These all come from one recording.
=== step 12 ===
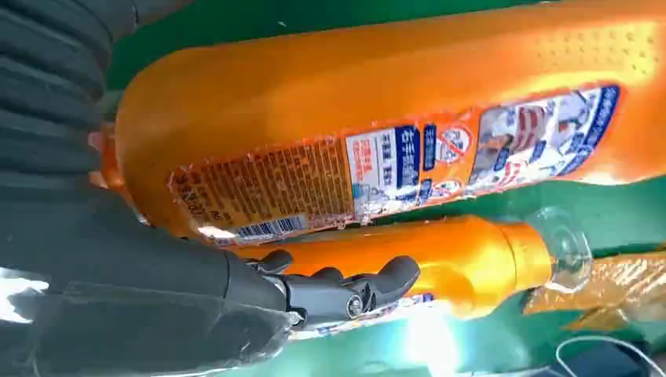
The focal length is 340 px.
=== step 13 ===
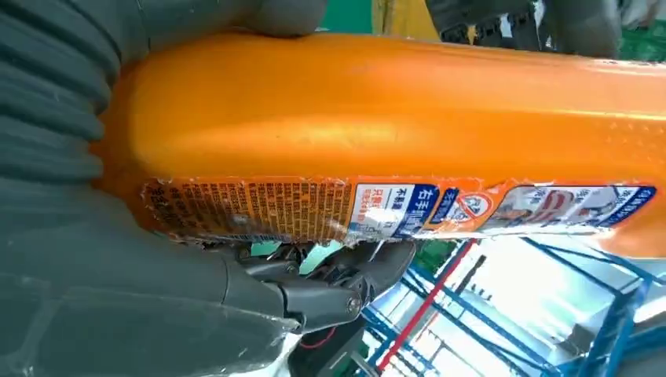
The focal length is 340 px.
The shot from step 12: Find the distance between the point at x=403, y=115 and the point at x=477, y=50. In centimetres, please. about 3.5 centimetres
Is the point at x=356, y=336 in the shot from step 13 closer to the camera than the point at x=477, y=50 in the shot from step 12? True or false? false
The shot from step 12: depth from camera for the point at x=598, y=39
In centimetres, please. about 11.9 centimetres
